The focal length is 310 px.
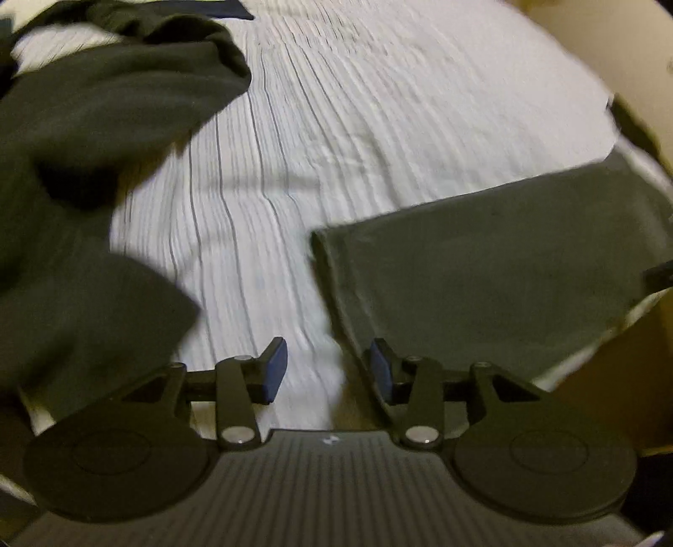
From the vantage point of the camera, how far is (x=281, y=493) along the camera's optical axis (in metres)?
0.049

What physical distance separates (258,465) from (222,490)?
0.011 metres

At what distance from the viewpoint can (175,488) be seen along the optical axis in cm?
4.4

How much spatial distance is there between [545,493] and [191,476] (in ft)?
0.232

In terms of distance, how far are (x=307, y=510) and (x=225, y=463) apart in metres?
0.021

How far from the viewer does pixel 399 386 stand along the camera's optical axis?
0.312 ft

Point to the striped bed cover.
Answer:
(358, 126)

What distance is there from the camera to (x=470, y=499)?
0.044 metres

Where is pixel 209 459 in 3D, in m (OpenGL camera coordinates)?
(-0.027, -0.039, -0.055)

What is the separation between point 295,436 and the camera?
66 mm

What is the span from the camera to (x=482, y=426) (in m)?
0.062

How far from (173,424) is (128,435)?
12 mm

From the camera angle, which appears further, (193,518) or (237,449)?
(237,449)

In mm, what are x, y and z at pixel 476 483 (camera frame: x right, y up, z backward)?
(27, -41, -47)

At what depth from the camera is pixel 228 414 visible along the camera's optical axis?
0.232 feet

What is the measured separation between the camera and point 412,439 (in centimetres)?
6.2
